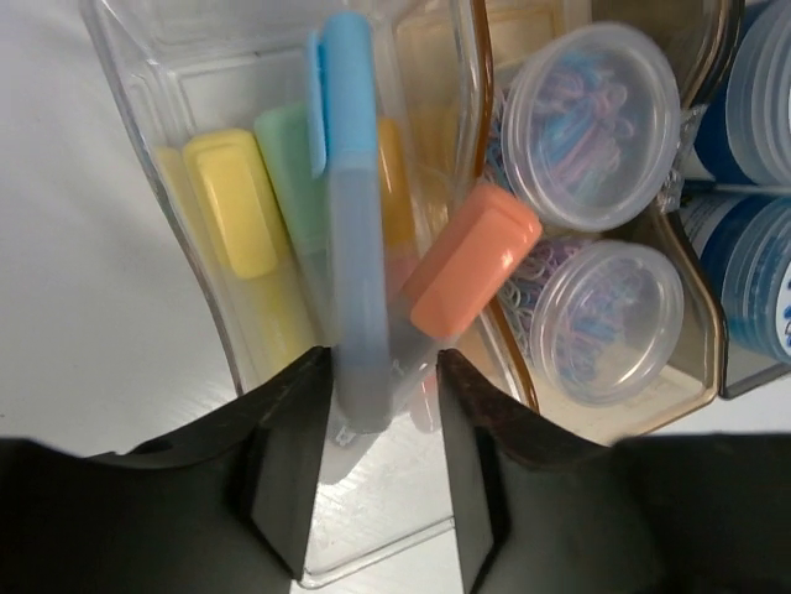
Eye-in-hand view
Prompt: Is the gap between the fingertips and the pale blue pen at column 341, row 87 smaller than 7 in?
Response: yes

